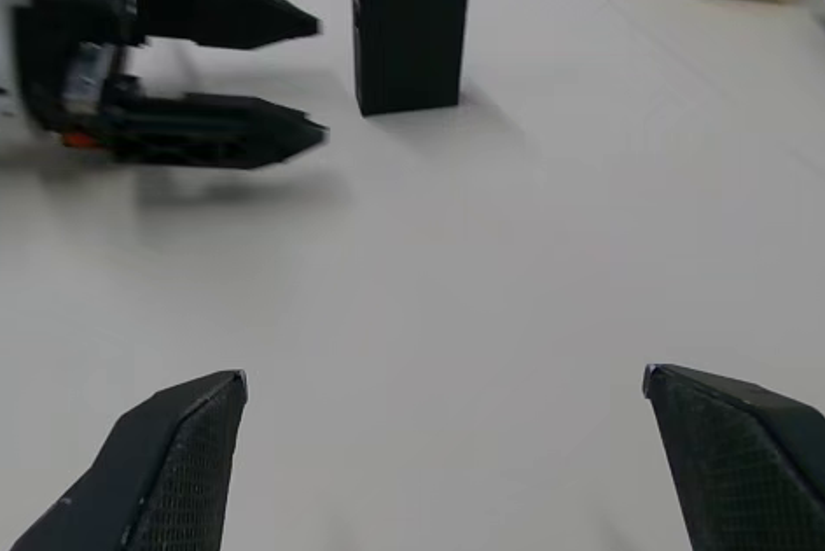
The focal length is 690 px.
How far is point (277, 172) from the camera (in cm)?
28.4
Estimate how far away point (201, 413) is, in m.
0.08
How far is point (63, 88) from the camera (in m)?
0.24
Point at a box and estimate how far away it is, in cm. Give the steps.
Location: (408, 37)
Opposite edges: (353, 41), (463, 38)
Size in pixels = sqrt((463 - 353)^2 + (41 - 38)^2) = 110 px
True size ≈ 4.7 cm
Depth = focal length * true size / size in pixels = 690 * 4.7 / 110 = 29.5 cm
